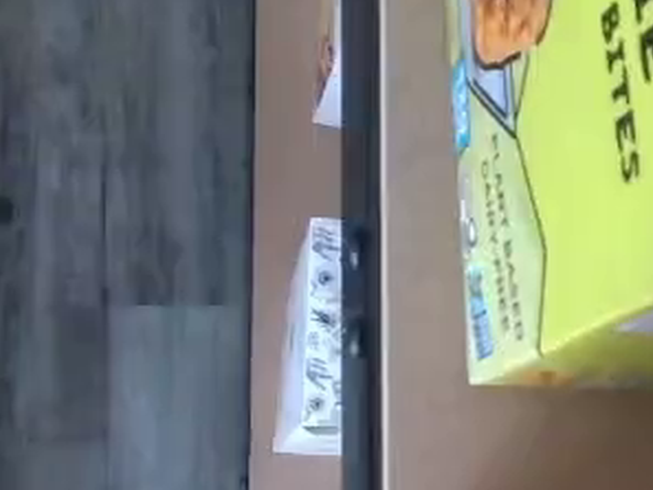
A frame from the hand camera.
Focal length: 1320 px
> How far away from the viewer does the spot at 392,220 sit? Answer in a sentence.
That's 27.9 cm.
> Can you tell how far the spot at 616,181 is from the camera? Tell me briefly.
Somewhere near 18.9 cm.
> How far is the spot at 522,453 from where the picture was taken? Tell me briefly.
Looks like 26.9 cm.
> Looking at this photo, is the spot at 487,150 or the spot at 207,429 farther from where the picture was taken? Tell me briefly.
Probably the spot at 207,429.
> How far is the spot at 638,53 from where the picture was taken? Tell me briefly.
Close to 18.0 cm.
> Under 10 cm from the camera, the spot at 407,146?
No.
